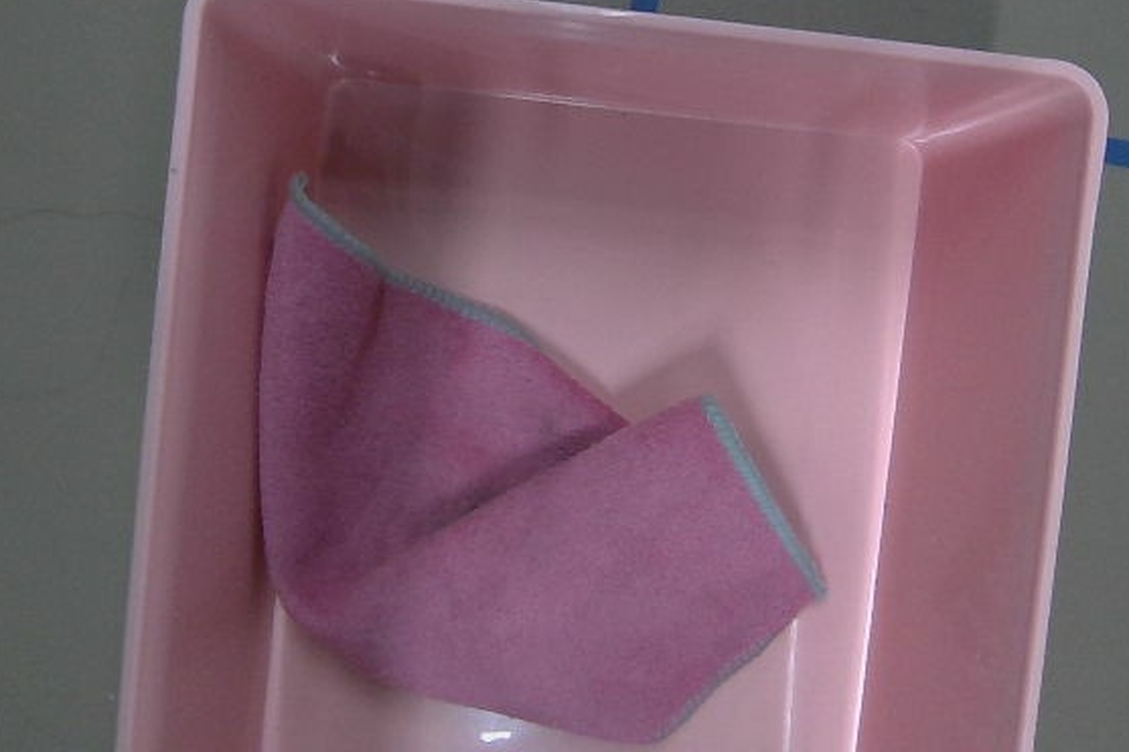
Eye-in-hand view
> With the gripper camera view in mind, would the folded pink cloth at pixel (505, 570) be wider than 5.3 centimeters?
[A] Yes
[B] No
A
> I need the pink bin at pixel (990, 390) at the folded pink cloth at pixel (505, 570). Do I move it left or right in the picture?
[A] left
[B] right
A
> To bring the folded pink cloth at pixel (505, 570) over to the pink bin at pixel (990, 390), does the robot need to move it down or up in the image?
[A] up
[B] down
A
